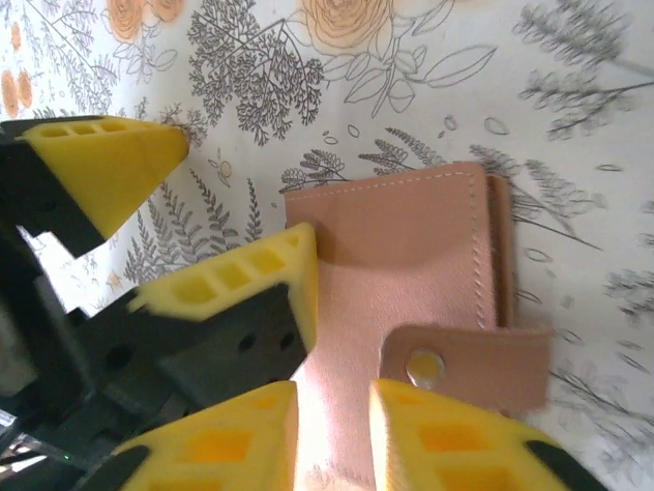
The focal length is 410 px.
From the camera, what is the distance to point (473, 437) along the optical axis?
2.75 inches

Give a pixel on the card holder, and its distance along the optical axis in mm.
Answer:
(410, 244), 122 mm

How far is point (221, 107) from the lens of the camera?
0.180 metres

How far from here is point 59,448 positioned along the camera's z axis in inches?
4.30

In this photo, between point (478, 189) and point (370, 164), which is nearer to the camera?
point (478, 189)

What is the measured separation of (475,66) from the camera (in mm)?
111

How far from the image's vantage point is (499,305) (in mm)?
116

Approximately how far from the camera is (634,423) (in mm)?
102

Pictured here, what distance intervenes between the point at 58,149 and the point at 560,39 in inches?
7.08

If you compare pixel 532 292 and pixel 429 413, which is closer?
pixel 429 413

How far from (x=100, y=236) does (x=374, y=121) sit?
144mm

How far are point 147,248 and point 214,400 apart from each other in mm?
164

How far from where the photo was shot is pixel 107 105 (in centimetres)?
24.5

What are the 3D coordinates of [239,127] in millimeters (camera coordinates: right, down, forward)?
(-38, -51, 175)

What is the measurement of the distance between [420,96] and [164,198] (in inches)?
6.16

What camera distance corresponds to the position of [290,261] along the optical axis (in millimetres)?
122

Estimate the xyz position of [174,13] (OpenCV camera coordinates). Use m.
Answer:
(-0.072, -0.109, 0.190)
